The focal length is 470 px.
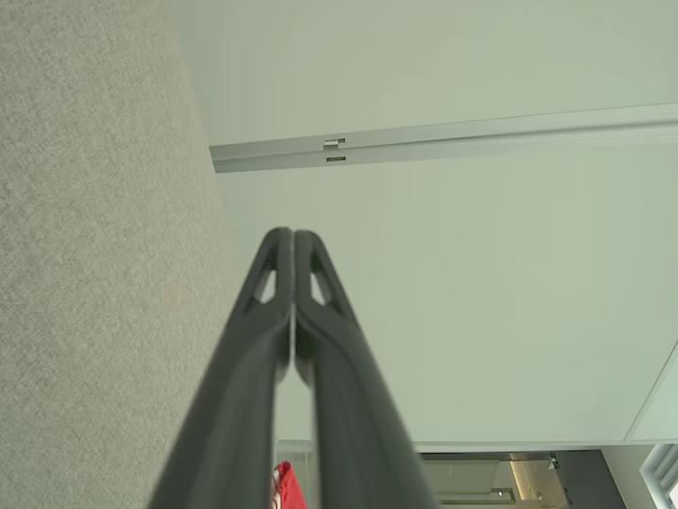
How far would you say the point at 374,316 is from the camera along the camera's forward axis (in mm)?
1034

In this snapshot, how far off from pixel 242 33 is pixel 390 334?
69.7 centimetres

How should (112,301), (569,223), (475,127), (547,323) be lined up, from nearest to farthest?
(112,301), (475,127), (569,223), (547,323)

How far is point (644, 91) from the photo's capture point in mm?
746

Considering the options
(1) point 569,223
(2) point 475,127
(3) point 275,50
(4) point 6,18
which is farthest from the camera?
(1) point 569,223

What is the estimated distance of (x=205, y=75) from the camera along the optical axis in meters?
0.69

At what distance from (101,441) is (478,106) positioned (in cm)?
70.4

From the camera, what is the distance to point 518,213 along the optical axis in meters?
0.88

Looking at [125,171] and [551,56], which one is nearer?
[125,171]

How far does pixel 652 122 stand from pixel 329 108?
510mm

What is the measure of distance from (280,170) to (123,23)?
561 mm

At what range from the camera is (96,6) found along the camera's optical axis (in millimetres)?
227

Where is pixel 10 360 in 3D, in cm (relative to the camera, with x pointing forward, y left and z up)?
(17.1, 13.0, -4.3)

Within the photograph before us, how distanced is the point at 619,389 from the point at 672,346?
0.15 metres

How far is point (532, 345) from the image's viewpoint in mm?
1076

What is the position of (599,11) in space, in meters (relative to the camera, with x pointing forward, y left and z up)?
(0.670, -0.364, 0.340)

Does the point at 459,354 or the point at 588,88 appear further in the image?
the point at 459,354

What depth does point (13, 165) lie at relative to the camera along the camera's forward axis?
16.8 centimetres

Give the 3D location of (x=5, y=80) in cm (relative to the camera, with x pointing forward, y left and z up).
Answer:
(16.2, 13.2, 6.9)

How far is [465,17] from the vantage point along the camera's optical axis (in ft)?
2.18

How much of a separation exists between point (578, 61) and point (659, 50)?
0.378 ft

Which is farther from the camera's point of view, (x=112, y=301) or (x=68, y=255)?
(x=112, y=301)

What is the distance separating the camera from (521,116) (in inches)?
30.09
